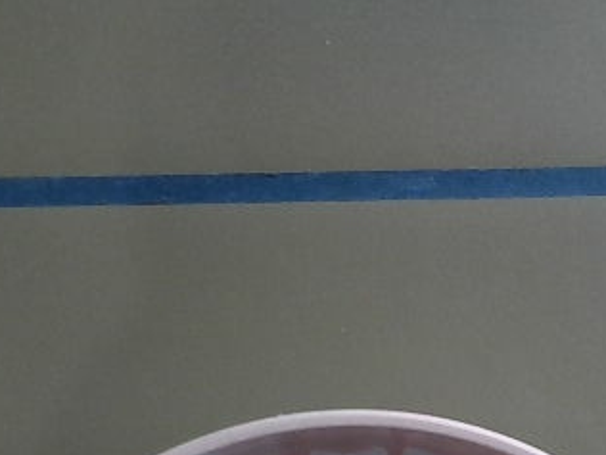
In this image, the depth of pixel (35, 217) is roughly 31 centimeters.
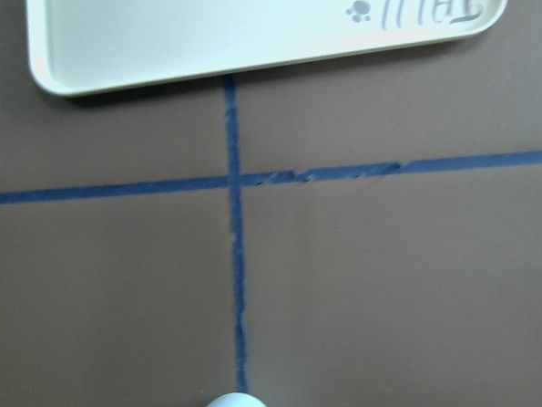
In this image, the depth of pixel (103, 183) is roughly 34 centimeters.
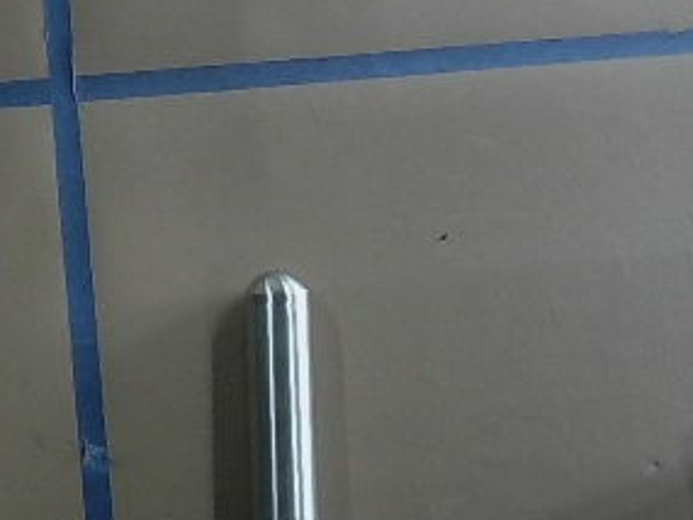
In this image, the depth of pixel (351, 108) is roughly 42 centimeters.
